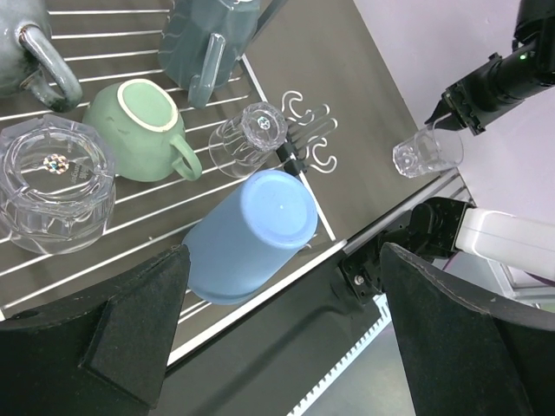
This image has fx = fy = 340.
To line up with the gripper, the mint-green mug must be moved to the right in this image.
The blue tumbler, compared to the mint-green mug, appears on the right side in the image.
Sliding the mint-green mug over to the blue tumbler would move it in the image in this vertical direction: down.
